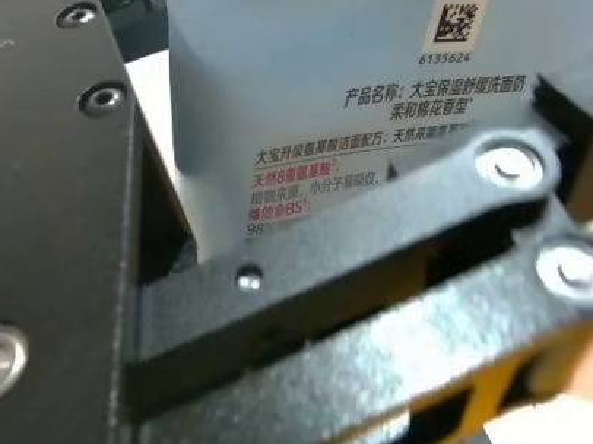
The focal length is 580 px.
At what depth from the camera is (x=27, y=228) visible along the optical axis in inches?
2.65

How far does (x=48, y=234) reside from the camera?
0.219 ft

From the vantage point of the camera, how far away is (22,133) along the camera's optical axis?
76 millimetres

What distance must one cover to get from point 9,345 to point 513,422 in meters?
0.298

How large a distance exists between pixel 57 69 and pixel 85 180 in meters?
0.023

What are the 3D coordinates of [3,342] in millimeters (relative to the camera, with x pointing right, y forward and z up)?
(-32, 60, -13)

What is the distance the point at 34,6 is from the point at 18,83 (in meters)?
0.019

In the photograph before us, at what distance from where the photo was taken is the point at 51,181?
71 mm

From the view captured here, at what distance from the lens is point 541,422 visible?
309 mm

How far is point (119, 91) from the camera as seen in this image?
0.080 metres

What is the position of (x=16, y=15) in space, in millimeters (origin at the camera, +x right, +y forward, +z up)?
(-47, 91, 35)

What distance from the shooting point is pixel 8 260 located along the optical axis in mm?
65

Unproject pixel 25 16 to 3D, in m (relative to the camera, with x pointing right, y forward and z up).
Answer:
(-0.046, 0.090, 0.034)

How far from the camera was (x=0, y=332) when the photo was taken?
0.060 meters

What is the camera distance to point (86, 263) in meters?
0.064

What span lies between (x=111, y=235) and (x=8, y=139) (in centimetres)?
2.4
